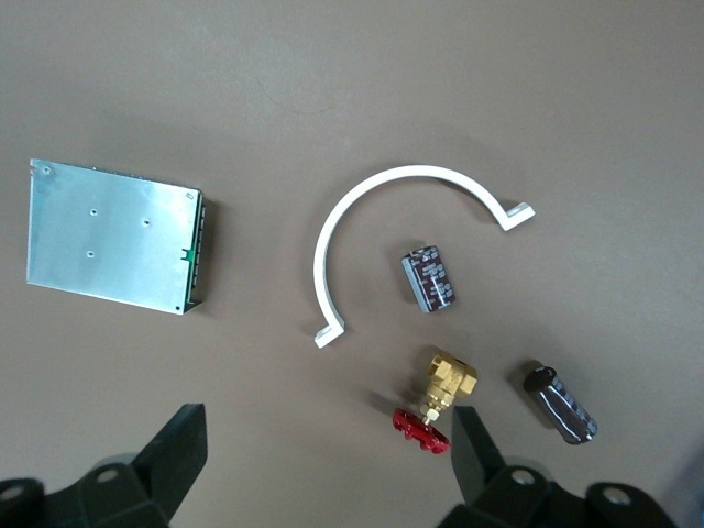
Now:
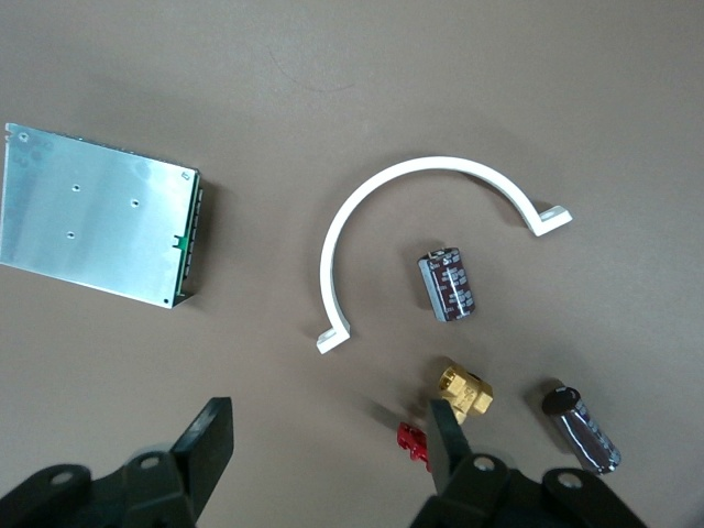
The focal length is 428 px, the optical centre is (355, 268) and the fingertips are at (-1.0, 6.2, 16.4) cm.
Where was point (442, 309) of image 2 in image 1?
[425, 301]
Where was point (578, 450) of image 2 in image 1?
[558, 423]
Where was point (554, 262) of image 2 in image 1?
[524, 253]
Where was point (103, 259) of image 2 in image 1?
[120, 273]
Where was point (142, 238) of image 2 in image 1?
[154, 253]
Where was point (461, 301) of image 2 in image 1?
[441, 293]
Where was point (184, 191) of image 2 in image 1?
[189, 210]
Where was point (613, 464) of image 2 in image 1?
[590, 434]
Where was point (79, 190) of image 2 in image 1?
[96, 214]
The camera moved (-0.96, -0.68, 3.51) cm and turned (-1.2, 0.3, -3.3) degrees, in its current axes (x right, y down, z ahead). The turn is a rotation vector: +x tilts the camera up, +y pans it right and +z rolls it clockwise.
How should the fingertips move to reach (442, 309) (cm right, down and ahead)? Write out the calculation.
In image 1: (425, 301)
Lens distortion: small
With the camera's turn undone = (425, 301) rotated by (1.2, -0.3, 3.3) degrees = (421, 296)
Parallax in x = 421 - 442 = -21 px
Pixels from centre = 421 - 355 = 66 px
Depth = (focal length × move right - pixels from centre × move ahead) / parallax = (428 × (-0.96) - 66 × 3.51) / (-21) = (-410.88 - 231.66) / (-21) = -642.54 / (-21) = 30.6 cm
Right of the camera = (x - centre x) × depth / focal length = (442 - 355) × 30.6 / 428 = 6.2 cm
Down from the camera = (y - centre y) × depth / focal length = (309 - 268) × 30.6 / 428 = 2.9 cm
From the fingertips = (right, down, depth) - fingertips = (6.2, 2.9, 30.6) - (-1.0, 6.2, 16.4) = (7.2, -3.3, 14.2) cm
Between the fingers? no
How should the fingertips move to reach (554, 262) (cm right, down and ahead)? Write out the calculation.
In image 1: (524, 253)
Lens distortion: small
With the camera's turn undone = (524, 253) rotated by (1.2, -0.3, 3.3) degrees = (522, 254)
Parallax in x = 522 - 554 = -32 px
Pixels from centre = 522 - 355 = 167 px
Depth = (focal length × move right - pixels from centre × move ahead) / parallax = (428 × (-0.96) - 167 × 3.51) / (-32) = (-410.88 - 586.17) / (-32) = -997.05 / (-32) = 31.2 cm
Right of the camera ≈ 14.7 cm
Down from the camera ≈ -0.5 cm
From the fingertips = (right, down, depth) - fingertips = (14.7, -0.5, 31.2) - (-1.0, 6.2, 16.4) = (15.7, -6.7, 14.8) cm
Between the fingers? no
